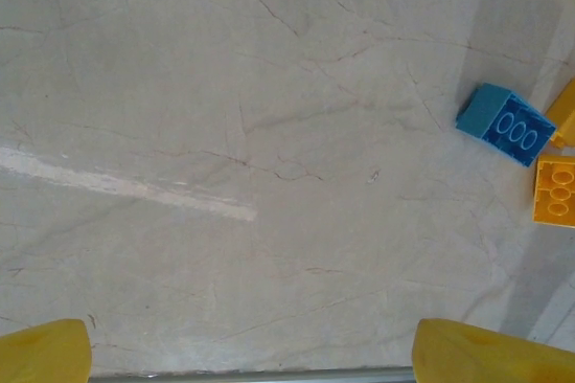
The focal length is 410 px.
> Could you tell me the width of the blue brick (centimeters)? Just the number.
3.2
> Of the two, the blue brick and the yellow-orange lego located at column 561, row 178, which one is farther back?
yellow-orange lego
